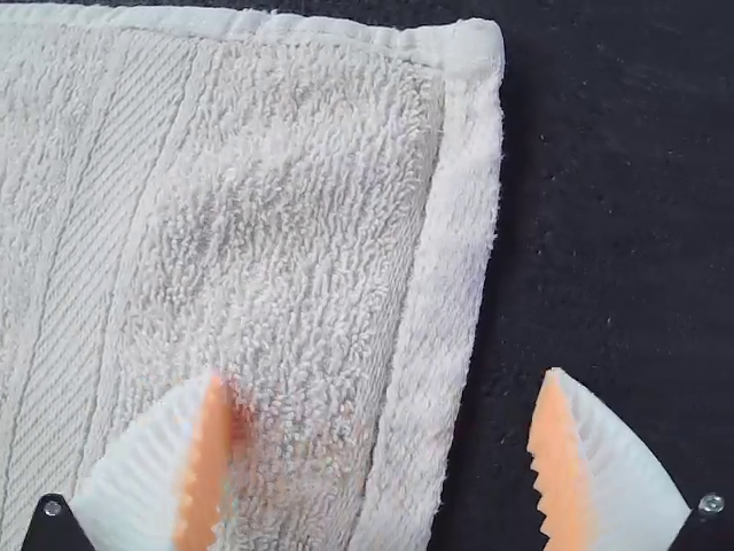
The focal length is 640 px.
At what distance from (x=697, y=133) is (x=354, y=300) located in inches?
3.78

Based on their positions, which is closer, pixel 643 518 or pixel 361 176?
pixel 643 518

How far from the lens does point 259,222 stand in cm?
13.4

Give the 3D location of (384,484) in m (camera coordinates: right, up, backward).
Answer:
(0.002, -0.040, -0.124)

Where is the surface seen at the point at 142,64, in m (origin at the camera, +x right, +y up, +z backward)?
(-0.059, 0.057, -0.142)

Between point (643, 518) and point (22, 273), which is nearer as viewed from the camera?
point (643, 518)

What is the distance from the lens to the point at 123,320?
5.13 inches

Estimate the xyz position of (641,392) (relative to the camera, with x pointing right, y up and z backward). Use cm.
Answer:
(5.8, -2.2, -12.5)

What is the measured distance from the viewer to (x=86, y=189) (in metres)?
0.14

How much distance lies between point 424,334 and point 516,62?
6.9 cm

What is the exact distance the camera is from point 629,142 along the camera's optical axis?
136 mm

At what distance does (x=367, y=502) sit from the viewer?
125 millimetres

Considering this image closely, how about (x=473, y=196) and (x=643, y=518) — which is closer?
(x=643, y=518)

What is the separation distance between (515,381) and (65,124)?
0.12 meters

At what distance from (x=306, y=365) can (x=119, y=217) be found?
0.06 m

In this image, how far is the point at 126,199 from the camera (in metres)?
0.14

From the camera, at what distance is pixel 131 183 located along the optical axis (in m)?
0.14

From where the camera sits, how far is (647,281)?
130mm

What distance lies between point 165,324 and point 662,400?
11.0 centimetres

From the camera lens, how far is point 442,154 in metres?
0.14

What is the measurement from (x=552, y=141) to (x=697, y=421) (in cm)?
7.3
